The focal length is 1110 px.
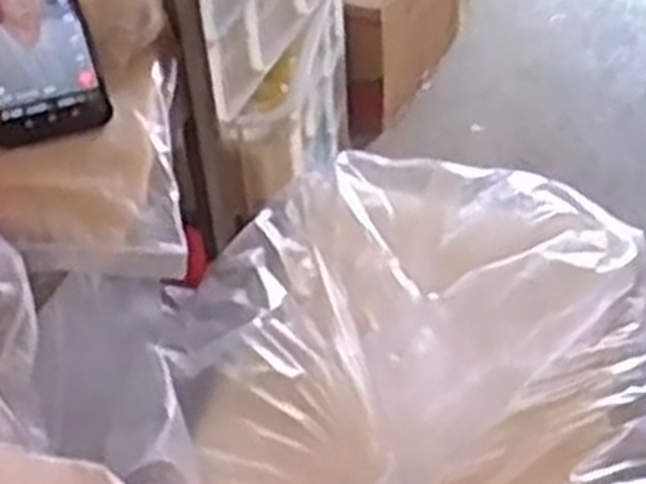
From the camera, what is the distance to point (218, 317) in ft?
2.928

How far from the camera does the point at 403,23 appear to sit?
1.666 metres

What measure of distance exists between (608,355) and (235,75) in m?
0.493

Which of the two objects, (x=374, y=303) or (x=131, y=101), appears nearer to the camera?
(x=131, y=101)

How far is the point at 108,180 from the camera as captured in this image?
717mm

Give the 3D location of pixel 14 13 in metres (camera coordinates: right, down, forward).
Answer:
(-0.199, -0.149, 0.738)

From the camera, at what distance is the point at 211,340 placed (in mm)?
878

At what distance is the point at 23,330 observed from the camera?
24.91 inches

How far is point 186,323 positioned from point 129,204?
0.207m

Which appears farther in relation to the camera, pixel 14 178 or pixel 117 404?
pixel 117 404

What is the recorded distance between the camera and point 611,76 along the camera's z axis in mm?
1815

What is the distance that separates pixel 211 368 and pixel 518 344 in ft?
0.754

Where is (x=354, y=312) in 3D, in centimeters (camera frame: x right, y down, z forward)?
(2.6, 5.7, 91.8)

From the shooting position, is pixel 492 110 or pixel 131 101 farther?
pixel 492 110

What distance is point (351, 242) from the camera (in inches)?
37.96

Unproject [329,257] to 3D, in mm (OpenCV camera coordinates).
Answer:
(6, 13, 990)

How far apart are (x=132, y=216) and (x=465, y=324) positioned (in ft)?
0.876

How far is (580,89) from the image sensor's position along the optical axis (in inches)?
69.35

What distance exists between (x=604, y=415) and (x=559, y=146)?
0.846 m

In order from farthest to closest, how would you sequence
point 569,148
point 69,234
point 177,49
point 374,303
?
point 569,148, point 374,303, point 177,49, point 69,234

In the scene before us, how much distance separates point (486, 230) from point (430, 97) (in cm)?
85.3

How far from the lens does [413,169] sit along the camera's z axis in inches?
40.85

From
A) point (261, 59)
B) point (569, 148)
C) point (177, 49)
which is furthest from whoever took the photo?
point (569, 148)
